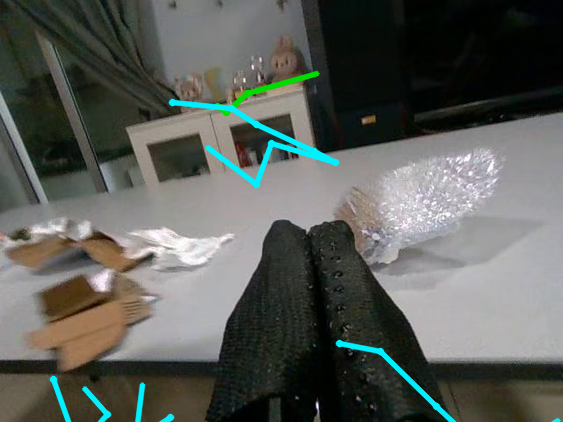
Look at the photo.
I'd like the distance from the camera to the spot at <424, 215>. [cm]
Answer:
28.9 cm.
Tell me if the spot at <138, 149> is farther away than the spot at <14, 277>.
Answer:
yes
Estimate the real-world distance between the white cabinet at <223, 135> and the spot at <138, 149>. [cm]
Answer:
My estimate is 36.2 cm.
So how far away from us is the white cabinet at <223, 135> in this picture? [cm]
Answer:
Roughly 134.2 cm.
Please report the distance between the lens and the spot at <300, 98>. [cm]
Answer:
Roughly 124.5 cm.
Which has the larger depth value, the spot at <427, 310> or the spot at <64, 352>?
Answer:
The spot at <64, 352> lies farther out.
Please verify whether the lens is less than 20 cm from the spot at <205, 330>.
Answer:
no
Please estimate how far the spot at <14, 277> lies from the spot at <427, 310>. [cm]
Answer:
It comes to 55.4 cm.
